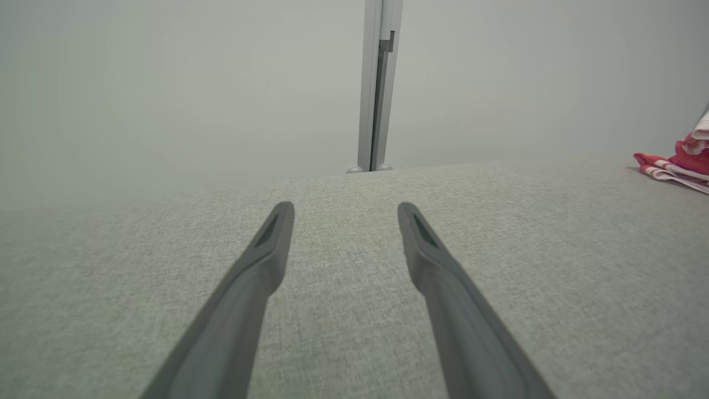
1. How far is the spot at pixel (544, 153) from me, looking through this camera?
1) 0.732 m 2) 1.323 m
1
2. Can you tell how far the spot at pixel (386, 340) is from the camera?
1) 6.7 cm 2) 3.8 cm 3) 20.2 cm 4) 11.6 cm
4
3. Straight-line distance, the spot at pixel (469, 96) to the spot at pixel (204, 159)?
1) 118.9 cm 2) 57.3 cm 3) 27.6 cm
2
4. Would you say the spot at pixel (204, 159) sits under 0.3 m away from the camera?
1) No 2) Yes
1
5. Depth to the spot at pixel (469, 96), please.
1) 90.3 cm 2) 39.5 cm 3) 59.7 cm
3
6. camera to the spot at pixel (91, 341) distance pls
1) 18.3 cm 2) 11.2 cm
2
